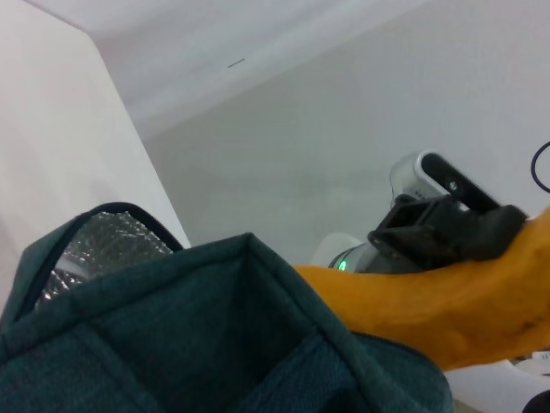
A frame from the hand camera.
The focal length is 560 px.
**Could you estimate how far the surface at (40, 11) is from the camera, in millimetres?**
Around 662 millimetres

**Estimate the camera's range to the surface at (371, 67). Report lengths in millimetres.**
Around 1527 millimetres

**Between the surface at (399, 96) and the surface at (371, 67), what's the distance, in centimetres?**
Around 11.0 centimetres

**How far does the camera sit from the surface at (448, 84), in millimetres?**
Around 1523 millimetres

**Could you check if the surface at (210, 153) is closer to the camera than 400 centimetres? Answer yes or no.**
Yes

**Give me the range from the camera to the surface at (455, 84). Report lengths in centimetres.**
Around 152.2 centimetres

